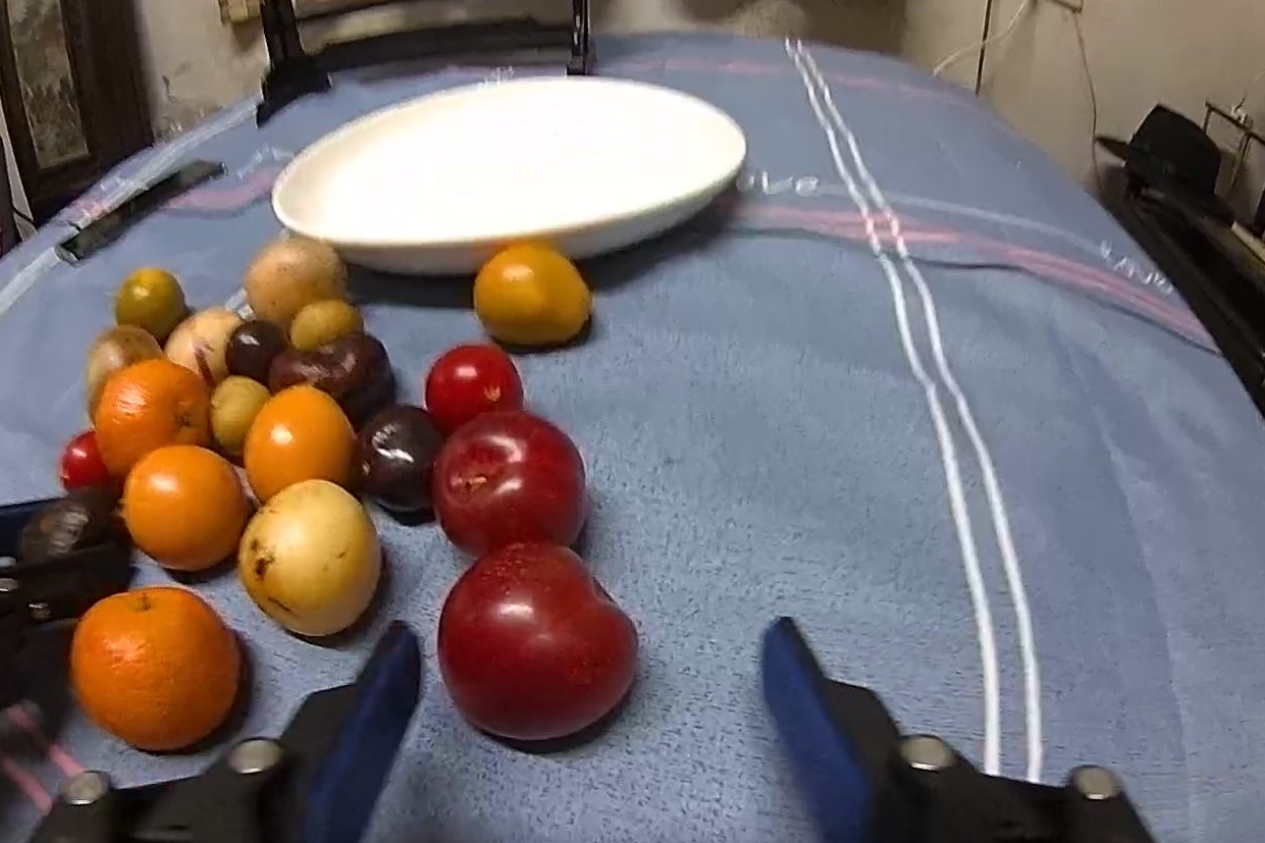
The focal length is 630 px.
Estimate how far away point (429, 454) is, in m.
0.165
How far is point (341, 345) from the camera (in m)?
0.195
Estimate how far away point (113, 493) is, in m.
0.164
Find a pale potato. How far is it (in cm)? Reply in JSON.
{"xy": [309, 557], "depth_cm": 12.9}
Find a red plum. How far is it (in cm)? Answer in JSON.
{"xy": [536, 641], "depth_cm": 11.2}
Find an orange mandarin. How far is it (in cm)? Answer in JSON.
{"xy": [154, 669], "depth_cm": 10.9}
